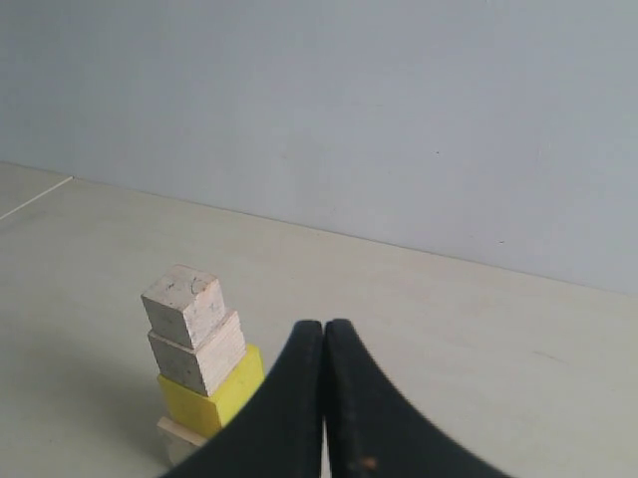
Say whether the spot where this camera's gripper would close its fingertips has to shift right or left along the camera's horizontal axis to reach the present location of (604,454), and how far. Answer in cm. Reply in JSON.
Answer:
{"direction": "right", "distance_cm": 26.4}

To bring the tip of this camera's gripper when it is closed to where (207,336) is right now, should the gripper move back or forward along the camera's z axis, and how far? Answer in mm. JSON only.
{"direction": "forward", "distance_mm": 247}

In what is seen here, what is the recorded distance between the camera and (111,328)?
25.60 inches

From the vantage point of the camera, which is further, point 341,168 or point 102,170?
point 102,170

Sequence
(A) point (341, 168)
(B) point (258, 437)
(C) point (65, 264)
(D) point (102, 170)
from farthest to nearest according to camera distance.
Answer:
(D) point (102, 170)
(C) point (65, 264)
(A) point (341, 168)
(B) point (258, 437)

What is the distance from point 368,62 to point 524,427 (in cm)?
44.4

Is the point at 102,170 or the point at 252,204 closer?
the point at 252,204

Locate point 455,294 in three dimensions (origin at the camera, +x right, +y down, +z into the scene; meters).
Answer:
(0.182, 0.099, 0.654)

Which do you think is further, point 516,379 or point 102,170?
point 102,170

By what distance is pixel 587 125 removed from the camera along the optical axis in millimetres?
543

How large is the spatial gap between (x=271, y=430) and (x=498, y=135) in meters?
0.582

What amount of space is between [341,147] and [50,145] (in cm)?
67.4

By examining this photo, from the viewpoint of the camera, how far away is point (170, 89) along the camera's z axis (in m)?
0.791

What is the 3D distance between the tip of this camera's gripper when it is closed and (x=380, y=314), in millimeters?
525

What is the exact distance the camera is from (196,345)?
0.359 m

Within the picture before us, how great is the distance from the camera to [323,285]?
0.689 m

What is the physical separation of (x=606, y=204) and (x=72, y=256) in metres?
0.767

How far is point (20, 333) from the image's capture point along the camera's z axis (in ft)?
2.148

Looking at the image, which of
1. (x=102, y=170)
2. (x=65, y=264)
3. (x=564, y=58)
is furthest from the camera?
(x=102, y=170)

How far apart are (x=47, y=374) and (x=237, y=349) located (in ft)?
1.089

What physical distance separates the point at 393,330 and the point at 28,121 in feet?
2.850

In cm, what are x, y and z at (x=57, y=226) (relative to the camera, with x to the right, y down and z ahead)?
(-46.0, 1.1, 87.6)

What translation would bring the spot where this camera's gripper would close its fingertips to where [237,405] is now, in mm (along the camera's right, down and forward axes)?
(-68, 119, 286)

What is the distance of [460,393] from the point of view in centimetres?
52.5

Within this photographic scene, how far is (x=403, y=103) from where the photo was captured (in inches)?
24.59

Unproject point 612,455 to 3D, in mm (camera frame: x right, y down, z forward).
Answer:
(272, 218, 456)

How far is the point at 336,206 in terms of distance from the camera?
768 mm
